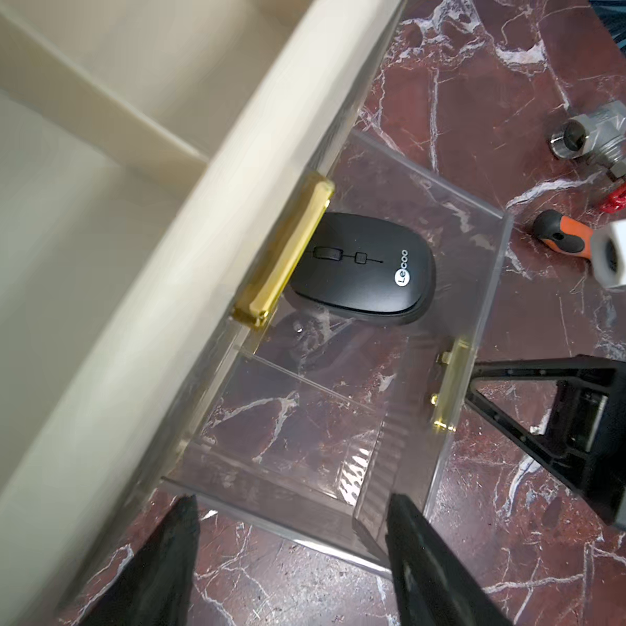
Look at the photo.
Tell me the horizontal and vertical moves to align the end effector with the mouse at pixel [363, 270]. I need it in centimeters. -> Right: 4.2 centimeters, then up: 1.6 centimeters
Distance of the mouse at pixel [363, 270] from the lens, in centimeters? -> About 20.3 centimeters
